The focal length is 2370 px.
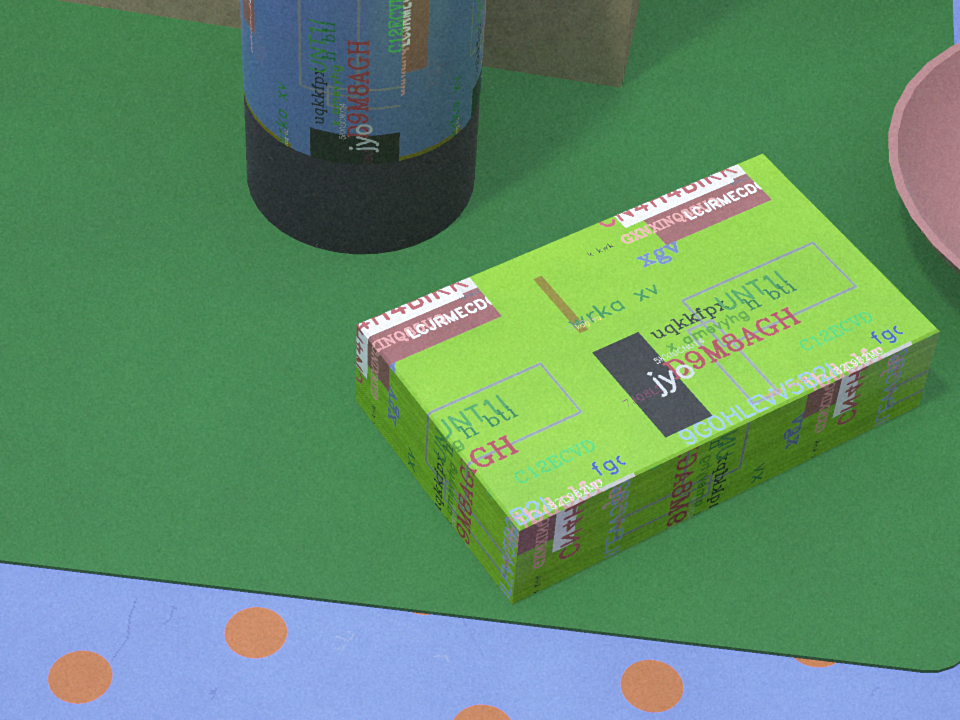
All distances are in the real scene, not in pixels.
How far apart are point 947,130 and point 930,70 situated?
21 millimetres

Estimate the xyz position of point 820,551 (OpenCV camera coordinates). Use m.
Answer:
(0.099, 0.056, 0.692)

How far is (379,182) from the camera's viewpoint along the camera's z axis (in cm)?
74.1

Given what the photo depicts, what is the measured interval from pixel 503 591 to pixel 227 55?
0.247 metres

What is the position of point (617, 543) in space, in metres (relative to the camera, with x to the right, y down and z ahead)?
(0.040, 0.053, 0.683)

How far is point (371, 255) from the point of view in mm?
764

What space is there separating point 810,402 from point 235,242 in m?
0.197

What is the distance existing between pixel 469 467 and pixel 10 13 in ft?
0.925

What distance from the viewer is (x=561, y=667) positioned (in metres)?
0.663

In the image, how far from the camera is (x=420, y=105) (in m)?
0.723

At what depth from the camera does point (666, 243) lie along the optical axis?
0.724 m

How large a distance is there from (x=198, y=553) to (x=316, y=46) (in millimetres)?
153

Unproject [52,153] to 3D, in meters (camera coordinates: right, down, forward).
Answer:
(-0.142, -0.069, 0.789)

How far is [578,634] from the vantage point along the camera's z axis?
670 millimetres

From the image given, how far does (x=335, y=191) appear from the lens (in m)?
0.744

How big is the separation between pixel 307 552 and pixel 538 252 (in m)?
0.116

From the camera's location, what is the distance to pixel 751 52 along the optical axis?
84.0 centimetres

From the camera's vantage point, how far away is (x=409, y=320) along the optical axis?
697mm
